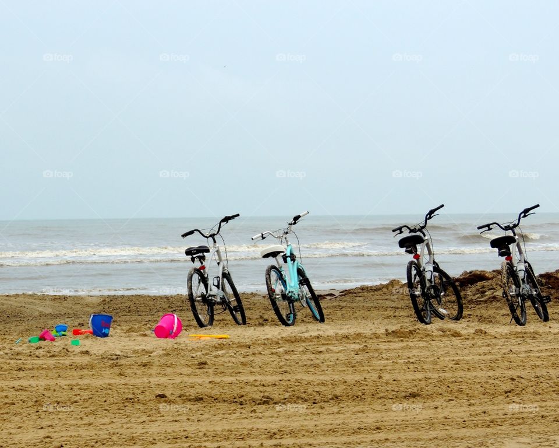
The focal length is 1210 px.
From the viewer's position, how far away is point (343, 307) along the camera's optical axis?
60.5ft

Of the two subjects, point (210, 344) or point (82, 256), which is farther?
point (82, 256)

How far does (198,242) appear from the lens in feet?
224

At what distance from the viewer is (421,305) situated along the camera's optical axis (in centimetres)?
1520

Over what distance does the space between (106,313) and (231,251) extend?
113 feet

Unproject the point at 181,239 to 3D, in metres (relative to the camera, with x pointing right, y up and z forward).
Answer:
(-5.51, -0.87, 68.37)

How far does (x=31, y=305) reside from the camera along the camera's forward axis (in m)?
19.8

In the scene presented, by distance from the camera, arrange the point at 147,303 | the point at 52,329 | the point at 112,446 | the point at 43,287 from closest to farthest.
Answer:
the point at 112,446 < the point at 52,329 < the point at 147,303 < the point at 43,287

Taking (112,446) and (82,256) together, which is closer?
(112,446)

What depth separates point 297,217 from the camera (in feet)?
51.1

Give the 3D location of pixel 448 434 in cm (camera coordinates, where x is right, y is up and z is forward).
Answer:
(99, -123, 707)

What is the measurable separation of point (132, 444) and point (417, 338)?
6080mm

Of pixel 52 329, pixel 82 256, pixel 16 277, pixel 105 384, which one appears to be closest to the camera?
pixel 105 384

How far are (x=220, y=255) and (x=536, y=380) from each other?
264 inches

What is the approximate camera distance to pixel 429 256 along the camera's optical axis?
1514 centimetres

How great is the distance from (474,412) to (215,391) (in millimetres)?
2015

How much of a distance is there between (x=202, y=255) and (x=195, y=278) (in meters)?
0.51

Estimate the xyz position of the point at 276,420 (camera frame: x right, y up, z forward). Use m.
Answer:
(-0.02, -1.24, 7.67)

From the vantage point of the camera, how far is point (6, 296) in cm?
2225

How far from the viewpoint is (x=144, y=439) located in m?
7.05

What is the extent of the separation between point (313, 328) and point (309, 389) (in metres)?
5.65

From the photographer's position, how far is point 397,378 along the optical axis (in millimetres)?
9367

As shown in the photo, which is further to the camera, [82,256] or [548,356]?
[82,256]
